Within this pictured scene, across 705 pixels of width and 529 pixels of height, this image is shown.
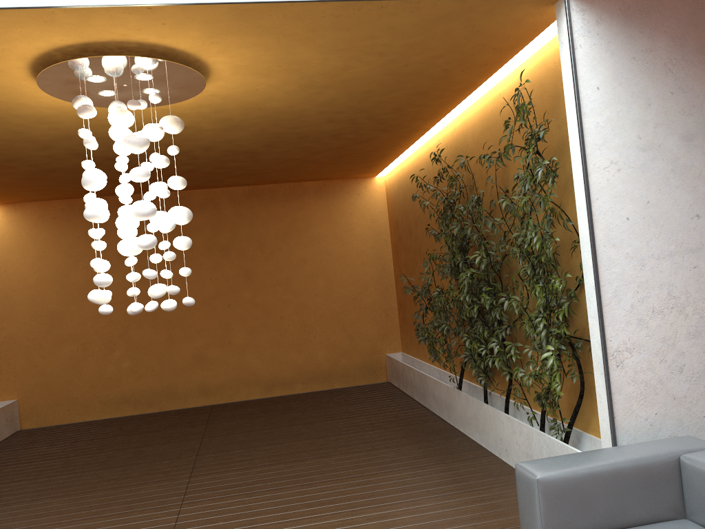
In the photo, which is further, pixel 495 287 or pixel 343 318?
pixel 343 318

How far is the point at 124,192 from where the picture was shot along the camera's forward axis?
12.8 ft

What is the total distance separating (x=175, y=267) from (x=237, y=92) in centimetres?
451

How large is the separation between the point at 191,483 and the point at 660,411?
3.60 metres

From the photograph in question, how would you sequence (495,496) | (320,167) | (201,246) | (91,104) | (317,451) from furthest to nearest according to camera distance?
(201,246)
(320,167)
(317,451)
(495,496)
(91,104)

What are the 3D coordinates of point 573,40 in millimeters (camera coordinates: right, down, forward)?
(1206, -1221, 3326)

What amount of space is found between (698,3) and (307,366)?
21.5 feet

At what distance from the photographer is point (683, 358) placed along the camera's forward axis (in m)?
3.37

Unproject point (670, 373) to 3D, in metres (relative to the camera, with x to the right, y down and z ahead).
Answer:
(1.74, 0.60, 3.35)

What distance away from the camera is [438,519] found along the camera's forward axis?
3840mm

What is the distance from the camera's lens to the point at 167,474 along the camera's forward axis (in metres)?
5.35

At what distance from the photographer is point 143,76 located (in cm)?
378

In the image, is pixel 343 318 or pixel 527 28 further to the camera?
pixel 343 318

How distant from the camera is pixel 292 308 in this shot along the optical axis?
8.71 metres

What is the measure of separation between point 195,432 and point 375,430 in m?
2.12

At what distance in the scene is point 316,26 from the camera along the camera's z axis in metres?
3.43

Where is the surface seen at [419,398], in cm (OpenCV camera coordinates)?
(79, 158, 723)

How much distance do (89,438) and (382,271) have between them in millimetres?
4393

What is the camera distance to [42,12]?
116 inches

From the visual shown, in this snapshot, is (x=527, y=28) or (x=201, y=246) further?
(x=201, y=246)

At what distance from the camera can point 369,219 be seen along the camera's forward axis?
352 inches

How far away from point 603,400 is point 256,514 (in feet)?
7.96

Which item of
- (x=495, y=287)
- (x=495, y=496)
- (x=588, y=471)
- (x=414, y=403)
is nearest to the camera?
(x=588, y=471)
